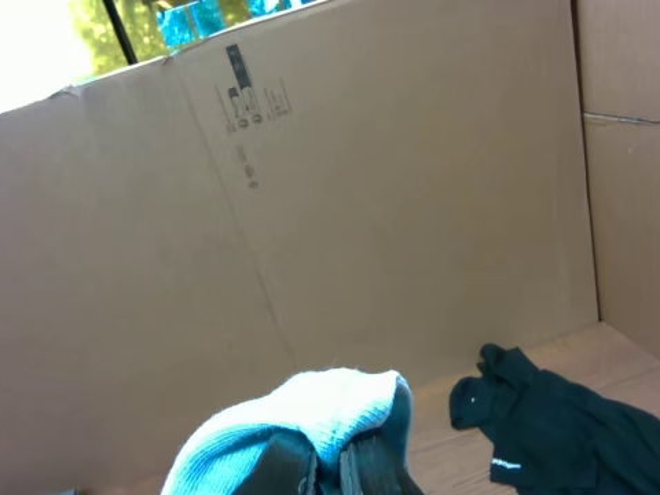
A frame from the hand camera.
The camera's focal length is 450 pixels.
I'd like to know which is nearer the camera: the point at 464,376 or the point at 326,153. Tell me briefly.
Answer: The point at 326,153, by the look of it.
how about the point at 447,145, is it farther than 40 centimeters from the camera
Answer: yes
Has the point at 24,450 got more than 200 centimeters of space between it and the camera?
Answer: no
In the actual world, the point at 117,209 is how far from the point at 447,145? Tell me briefly.
Answer: 57.5 centimeters or so.
depth of the point at 117,209
Tell me briefly.
Answer: It's roughly 73.0 centimeters from the lens.
Less than 170 centimeters from the camera: is that where the point at 322,176 is?
Answer: yes
40 centimeters: is the point at 40,114 farther than that from the camera?
Answer: yes
